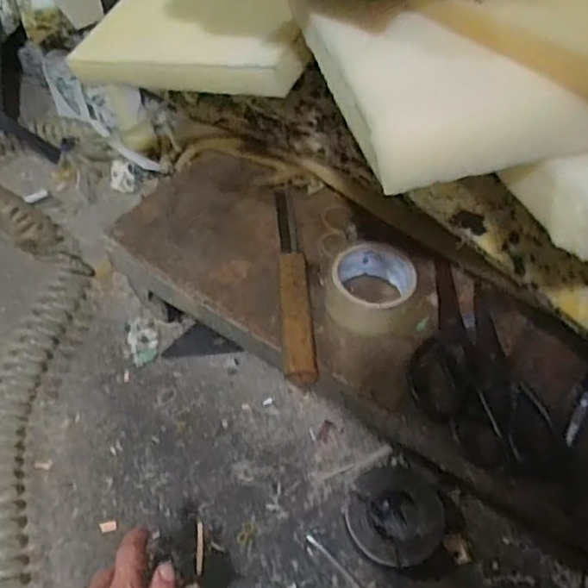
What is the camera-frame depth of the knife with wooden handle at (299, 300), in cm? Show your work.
Opposite edges: (280, 190), (303, 386)
Real span across the view ≈ 21.8 cm
Apparent span = sqrt((303 - 280)^2 + (386 - 190)^2) = 197 px
Focal length ≈ 620 px
Distance from the camera = focal length * real span / apparent span = 620 * 21.8 / 197 = 68.6 cm
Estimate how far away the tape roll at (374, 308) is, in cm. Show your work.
Opposite edges: (370, 242), (370, 336)
Real span across the view ≈ 10.1 cm
Apparent span = 336 - 242 = 94 px
Distance from the camera = focal length * real span / apparent span = 620 * 10.1 / 94 = 66.6 cm
